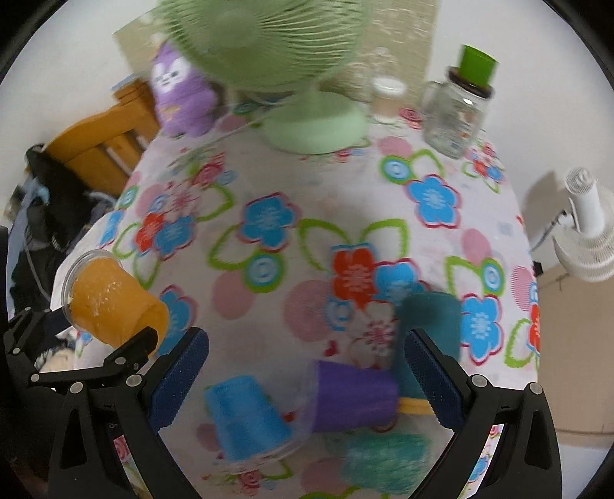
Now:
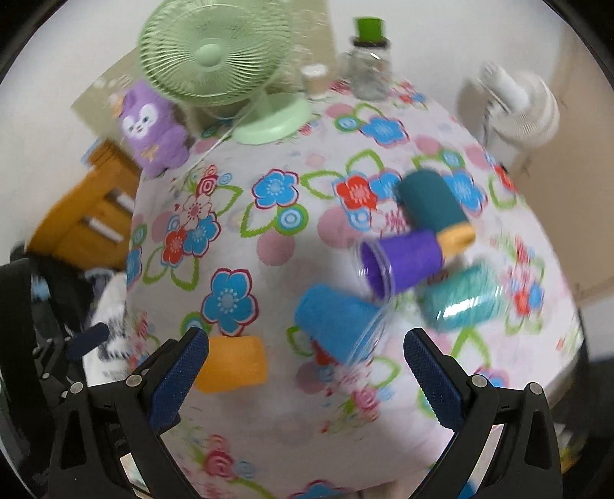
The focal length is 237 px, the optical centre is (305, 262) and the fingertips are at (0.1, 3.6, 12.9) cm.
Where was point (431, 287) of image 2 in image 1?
[369, 435]
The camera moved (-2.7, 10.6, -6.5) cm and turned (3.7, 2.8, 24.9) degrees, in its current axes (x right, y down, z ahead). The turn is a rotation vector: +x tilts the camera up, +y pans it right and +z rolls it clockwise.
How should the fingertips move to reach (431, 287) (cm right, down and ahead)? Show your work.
Same point in image 1: (369, 435)
Lens distortion: too large to triangulate
Depth by eye ≈ 21.9 cm
Right of the camera ≈ 13.1 cm
Down from the camera ≈ 2.5 cm
Offset = (right, down, depth) - fingertips = (13.1, 2.5, 21.9) - (0.1, 3.6, 12.9) = (13.0, -1.1, 9.0) cm
Would closing now pinch that exact spot? no
